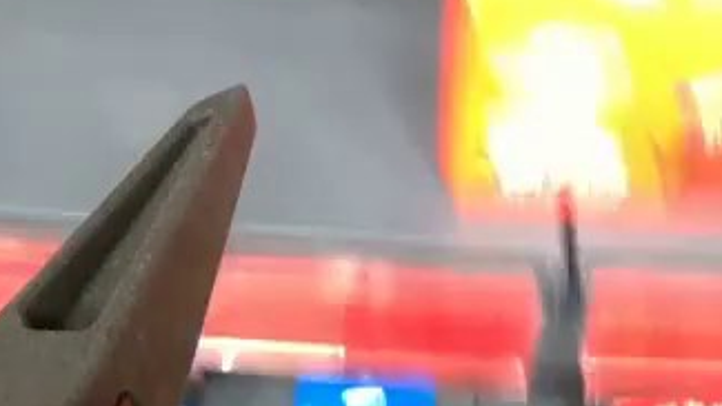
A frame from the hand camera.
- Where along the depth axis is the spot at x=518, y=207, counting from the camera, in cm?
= 27
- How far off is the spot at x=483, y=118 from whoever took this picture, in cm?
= 24
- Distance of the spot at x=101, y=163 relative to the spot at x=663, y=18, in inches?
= 8
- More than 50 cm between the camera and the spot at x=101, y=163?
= No.
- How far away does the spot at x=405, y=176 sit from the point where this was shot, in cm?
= 28
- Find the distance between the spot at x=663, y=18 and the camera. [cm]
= 20
